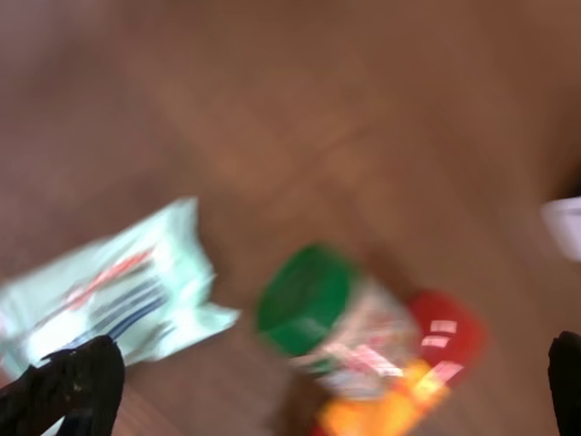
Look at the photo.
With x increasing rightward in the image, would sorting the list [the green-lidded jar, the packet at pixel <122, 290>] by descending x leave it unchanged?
yes
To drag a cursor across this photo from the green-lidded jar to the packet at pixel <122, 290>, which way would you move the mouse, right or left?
left
